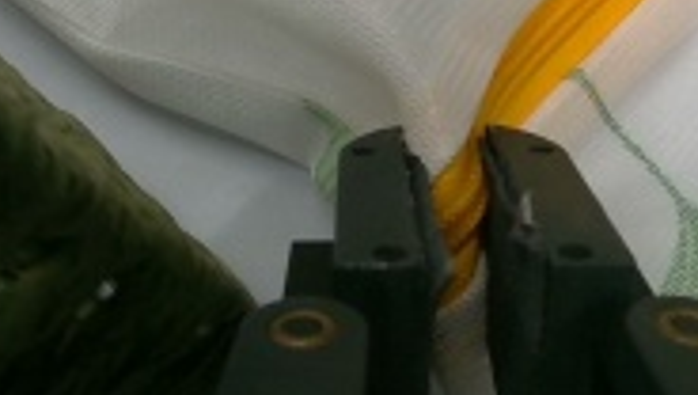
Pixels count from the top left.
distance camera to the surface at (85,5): 14cm.
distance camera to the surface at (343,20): 12cm.
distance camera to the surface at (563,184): 9cm.
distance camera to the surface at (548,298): 8cm.
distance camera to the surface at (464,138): 11cm.
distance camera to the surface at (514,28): 12cm.
